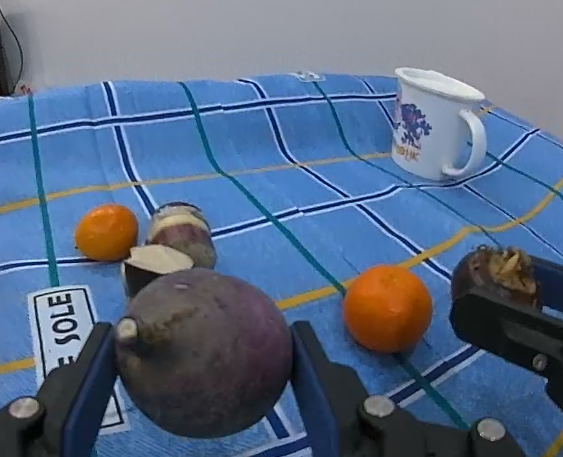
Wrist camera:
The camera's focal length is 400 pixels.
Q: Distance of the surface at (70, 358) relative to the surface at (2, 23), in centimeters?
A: about 180.0cm
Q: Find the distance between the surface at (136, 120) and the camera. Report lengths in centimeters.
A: about 33.9cm
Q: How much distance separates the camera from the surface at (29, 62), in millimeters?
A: about 1349mm
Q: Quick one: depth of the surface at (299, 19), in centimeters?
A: about 116.8cm
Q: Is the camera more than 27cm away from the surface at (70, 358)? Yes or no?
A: no
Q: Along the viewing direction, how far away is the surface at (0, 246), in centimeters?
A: about 22.0cm
